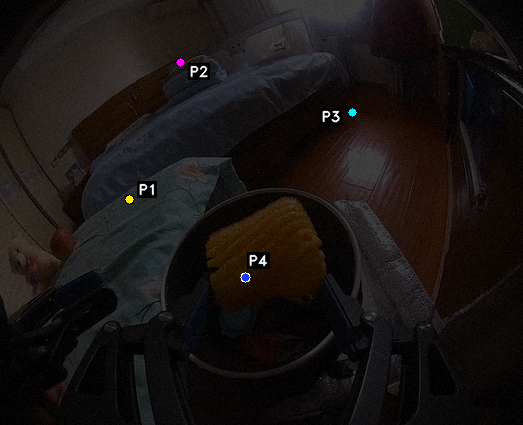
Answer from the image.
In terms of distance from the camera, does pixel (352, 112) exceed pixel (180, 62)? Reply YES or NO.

NO

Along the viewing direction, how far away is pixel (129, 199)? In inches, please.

It's roughly 13.8 in from the lens.

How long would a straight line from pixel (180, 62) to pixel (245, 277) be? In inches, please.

roughly 125.8 in

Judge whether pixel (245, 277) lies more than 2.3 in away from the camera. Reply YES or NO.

YES

